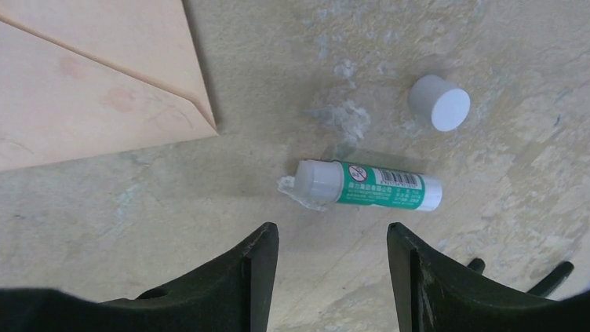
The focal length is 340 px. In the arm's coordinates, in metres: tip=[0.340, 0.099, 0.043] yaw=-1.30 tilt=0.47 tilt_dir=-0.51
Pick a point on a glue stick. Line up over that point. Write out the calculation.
Glue stick: at (338, 182)
Where the gripper would land: (308, 211)
Offset right in the image ≈ 0.009 m
Offset up in the image ≈ 0.025 m
Image right, in the arm's axes = (cos(yaw), sin(yaw)) = (cos(-1.30), sin(-1.30)) = (0.267, -0.964)
Image up, in the arm's axes = (-sin(yaw), cos(yaw)) = (0.964, 0.267)
Move = offset right * image right + offset up * image up = 0.009 * (0.267, -0.964) + 0.025 * (0.964, 0.267) = (0.027, -0.002) m
New position = tip + move = (0.340, 0.099) + (0.027, -0.002) = (0.367, 0.097) m
Distance to move = sqrt(0.027^2 + (-0.002)^2) = 0.027 m
Lined up before the move (within 0.02 m)? 0.027 >= 0.02, so no
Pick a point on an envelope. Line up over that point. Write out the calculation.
Envelope: at (102, 93)
Where the gripper would land: (308, 211)
Offset right in the image ≈ -0.076 m
Offset up in the image ≈ 0.068 m
Image right, in the arm's axes = (cos(yaw), sin(yaw)) = (cos(-1.30), sin(-1.30)) = (0.267, -0.964)
Image up, in the arm's axes = (-sin(yaw), cos(yaw)) = (0.964, 0.267)
Move = offset right * image right + offset up * image up = -0.076 * (0.267, -0.964) + 0.068 * (0.964, 0.267) = (0.045, 0.091) m
New position = tip + move = (0.340, 0.099) + (0.045, 0.091) = (0.385, 0.190) m
Distance to move = sqrt(0.045^2 + 0.091^2) = 0.102 m
Lined up before the move (within 0.02 m)? 0.102 >= 0.02, so no
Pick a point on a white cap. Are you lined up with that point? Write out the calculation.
White cap: at (439, 102)
Where the gripper would land: (308, 211)
Offset right in the image ≈ 0.052 m
Offset up in the image ≈ 0.059 m
Image right, in the arm's axes = (cos(yaw), sin(yaw)) = (cos(-1.30), sin(-1.30)) = (0.267, -0.964)
Image up, in the arm's axes = (-sin(yaw), cos(yaw)) = (0.964, 0.267)
Move = offset right * image right + offset up * image up = 0.052 * (0.267, -0.964) + 0.059 * (0.964, 0.267) = (0.071, -0.034) m
New position = tip + move = (0.340, 0.099) + (0.071, -0.034) = (0.411, 0.065) m
Distance to move = sqrt(0.071^2 + (-0.034)^2) = 0.079 m
Lined up (within 0.02 m)? 0.079 >= 0.02, so no
